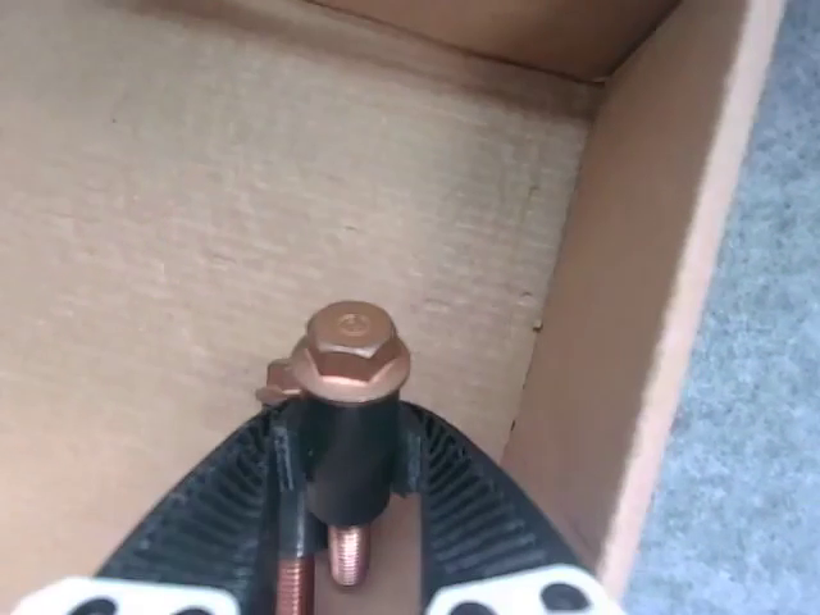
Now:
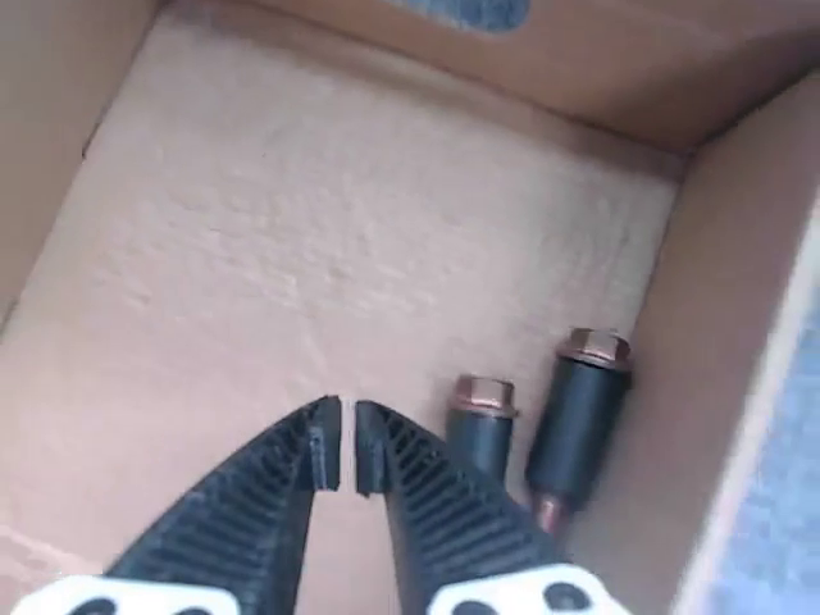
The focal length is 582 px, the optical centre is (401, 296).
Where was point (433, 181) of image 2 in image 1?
[311, 137]
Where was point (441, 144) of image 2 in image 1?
[316, 93]
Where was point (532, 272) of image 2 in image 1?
[431, 234]
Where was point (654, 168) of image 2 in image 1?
[562, 101]
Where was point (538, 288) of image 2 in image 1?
[439, 252]
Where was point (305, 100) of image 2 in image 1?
[156, 55]
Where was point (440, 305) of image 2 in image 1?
[330, 281]
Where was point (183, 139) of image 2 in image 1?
[22, 113]
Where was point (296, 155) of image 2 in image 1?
[151, 120]
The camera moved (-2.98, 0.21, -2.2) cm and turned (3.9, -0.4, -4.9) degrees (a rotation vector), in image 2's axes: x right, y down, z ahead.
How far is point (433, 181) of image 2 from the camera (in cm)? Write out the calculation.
Match in image 1: (311, 137)
Lens distortion: small
With the camera's turn undone = (311, 137) rotated by (-3.9, 0.4, 4.9) degrees = (329, 172)
Shift in x = 329 - 433 = -104 px
Pixels from centre = 329 - 401 = -72 px
Depth = (focal length · move right - pixels from centre · move ahead) / shift = (582 · (-2.98) - (-72) · (-2.2)) / (-104) = (-1734.36 - 158.4) / (-104) = -1892.76 / (-104) = 18.2 cm
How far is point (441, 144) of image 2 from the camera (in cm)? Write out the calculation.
Match in image 1: (316, 93)
Lens distortion: small
With the camera's turn undone = (316, 93) rotated by (-3.9, 0.4, 4.9) degrees = (337, 130)
Shift in x = 337 - 441 = -104 px
Pixels from centre = 337 - 401 = -64 px
Depth = (focal length · move right - pixels from centre · move ahead) / shift = (582 · (-2.98) - (-64) · (-2.2)) / (-104) = (-1734.36 - 140.8) / (-104) = -1875.16 / (-104) = 18.0 cm
